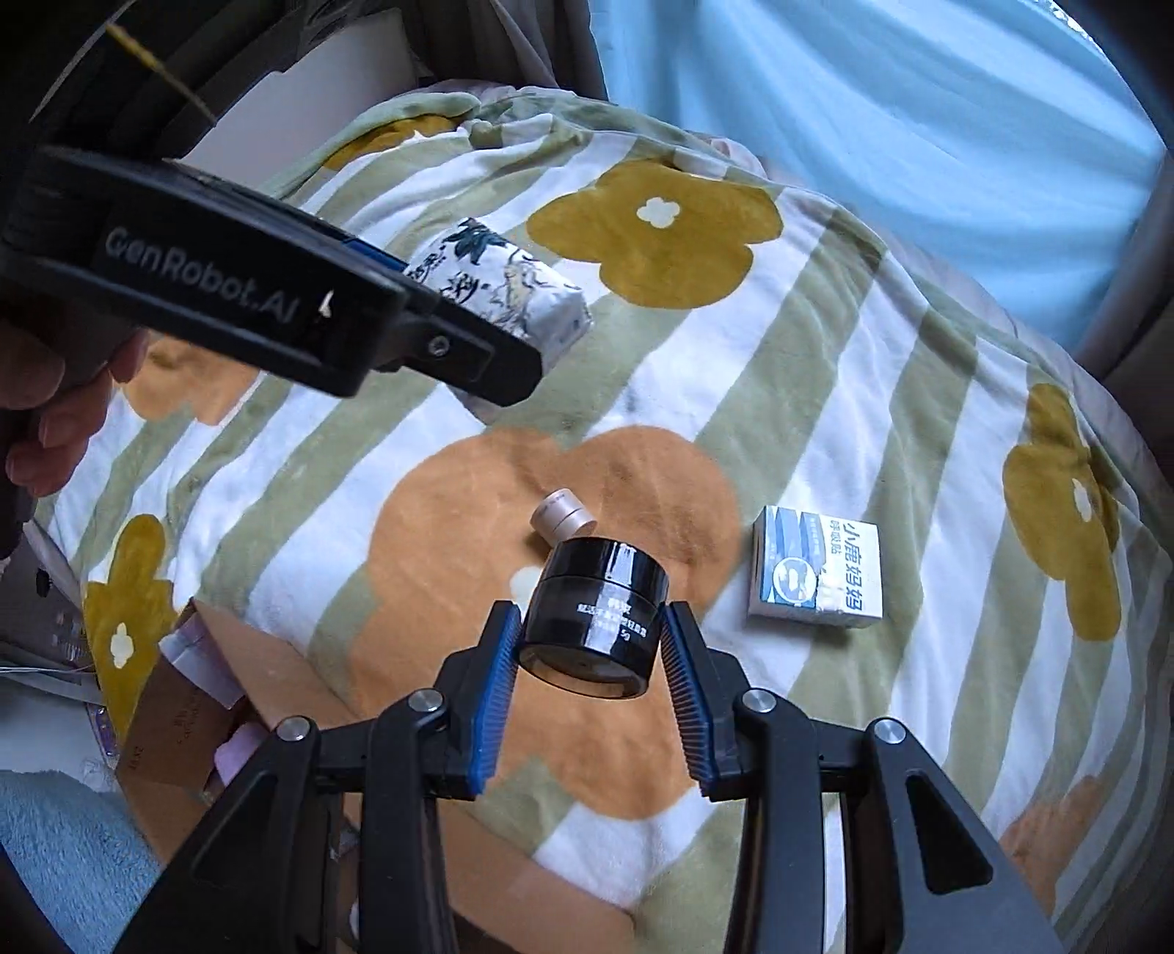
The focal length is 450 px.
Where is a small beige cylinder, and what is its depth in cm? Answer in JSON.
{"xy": [562, 514], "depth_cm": 27.0}
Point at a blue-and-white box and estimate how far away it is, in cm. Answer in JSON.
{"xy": [815, 576], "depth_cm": 24.1}
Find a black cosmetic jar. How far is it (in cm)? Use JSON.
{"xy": [595, 616], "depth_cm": 9.7}
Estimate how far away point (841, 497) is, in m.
0.276
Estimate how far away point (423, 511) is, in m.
0.295
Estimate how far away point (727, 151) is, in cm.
48.0
